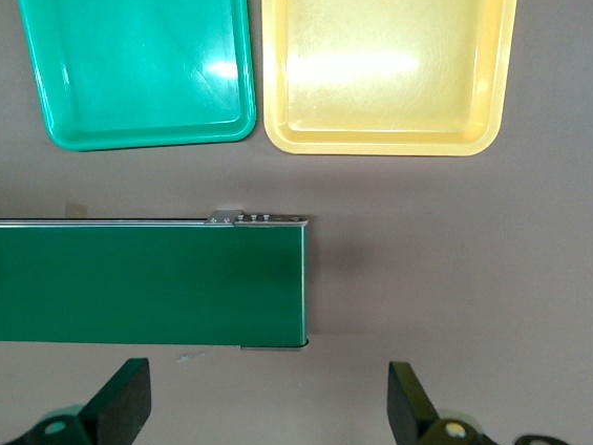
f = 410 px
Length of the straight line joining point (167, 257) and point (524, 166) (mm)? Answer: 436 mm
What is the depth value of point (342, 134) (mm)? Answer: 483 mm
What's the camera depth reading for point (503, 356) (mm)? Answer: 551 mm
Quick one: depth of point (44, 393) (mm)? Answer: 609 mm
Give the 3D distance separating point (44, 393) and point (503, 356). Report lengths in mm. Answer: 671 mm
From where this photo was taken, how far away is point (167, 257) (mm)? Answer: 466 mm
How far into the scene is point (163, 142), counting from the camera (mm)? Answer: 479 mm
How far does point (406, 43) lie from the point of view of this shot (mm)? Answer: 457 mm
